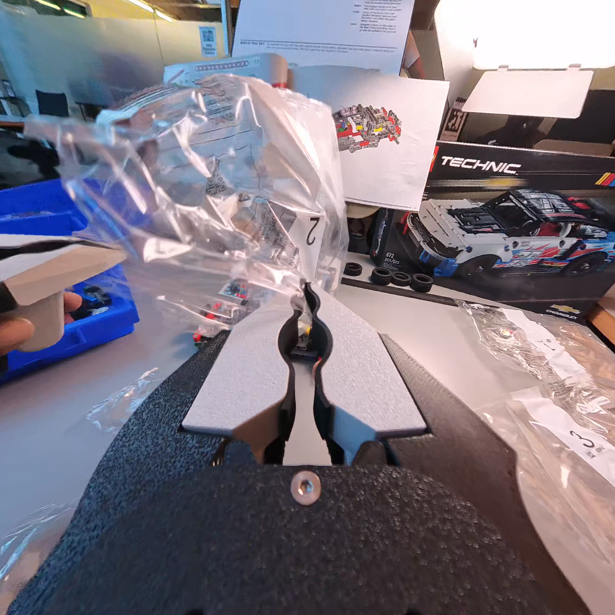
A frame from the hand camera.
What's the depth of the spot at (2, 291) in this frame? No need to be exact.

Roughly 12 centimeters from the viewpoint.

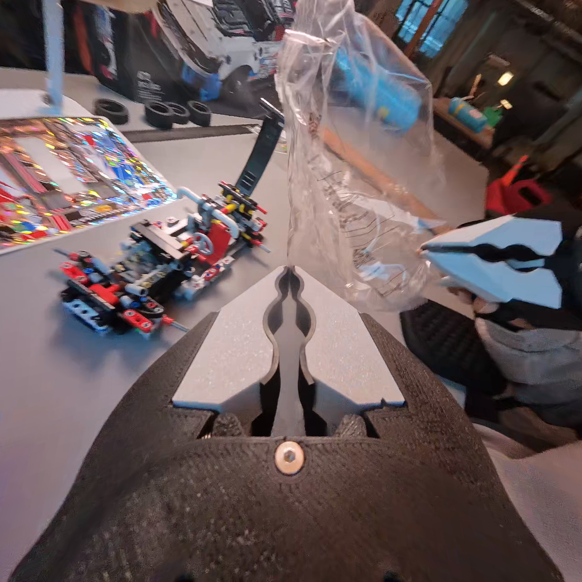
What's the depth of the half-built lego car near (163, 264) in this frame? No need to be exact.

Roughly 22 centimeters from the viewpoint.

